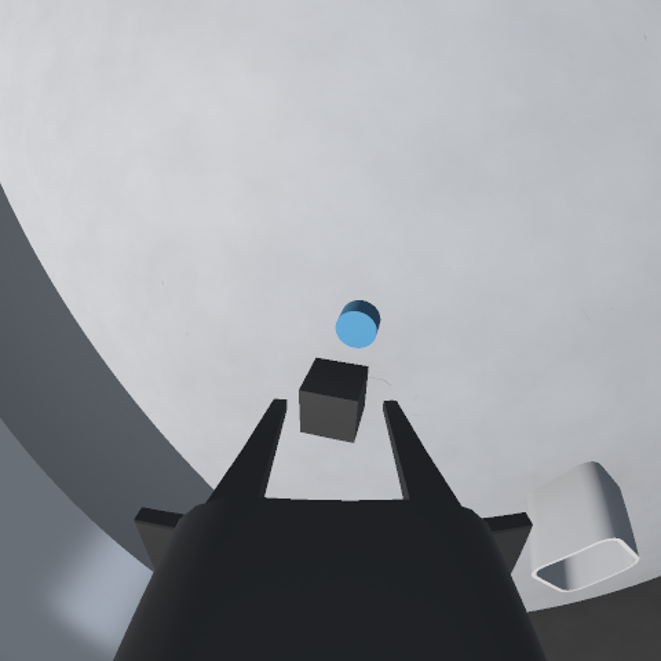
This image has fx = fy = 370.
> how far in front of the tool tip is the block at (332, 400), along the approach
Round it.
~8 cm
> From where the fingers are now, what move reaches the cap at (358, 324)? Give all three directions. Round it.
Right by 1 cm; up by 1 cm; forward by 8 cm
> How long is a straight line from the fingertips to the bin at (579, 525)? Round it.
~24 cm
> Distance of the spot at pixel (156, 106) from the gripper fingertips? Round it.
~23 cm
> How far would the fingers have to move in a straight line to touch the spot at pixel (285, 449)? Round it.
~21 cm
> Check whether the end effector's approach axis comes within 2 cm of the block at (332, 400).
No
